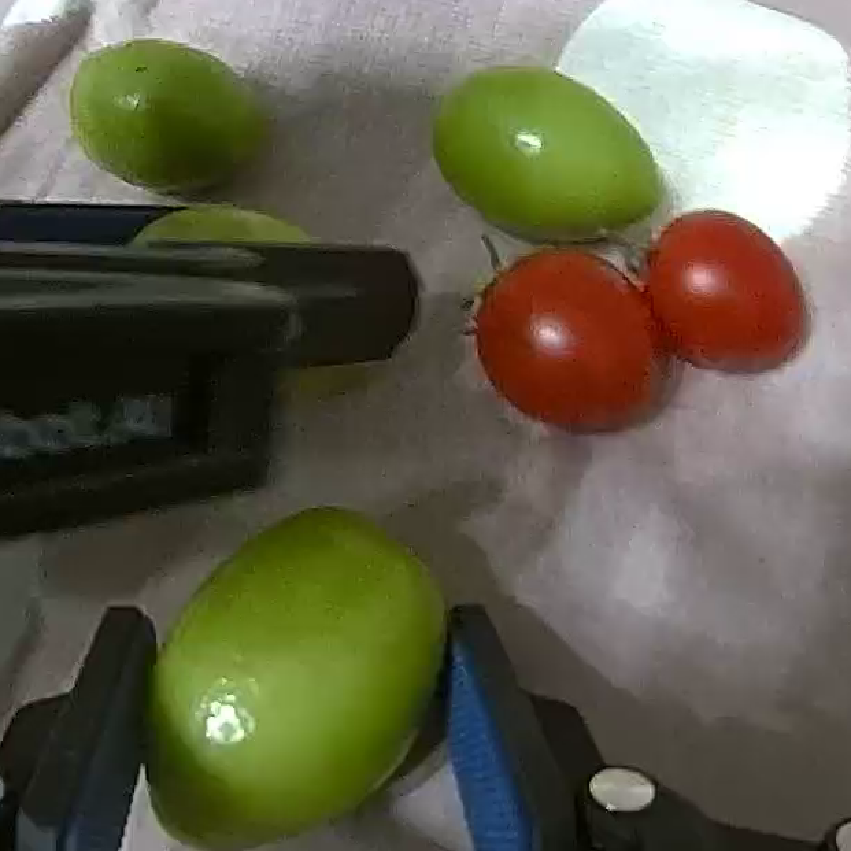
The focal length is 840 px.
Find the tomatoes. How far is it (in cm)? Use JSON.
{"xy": [633, 321], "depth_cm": 12.7}
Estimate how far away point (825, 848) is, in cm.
6.3
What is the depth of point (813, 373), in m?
0.13
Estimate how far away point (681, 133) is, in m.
0.16
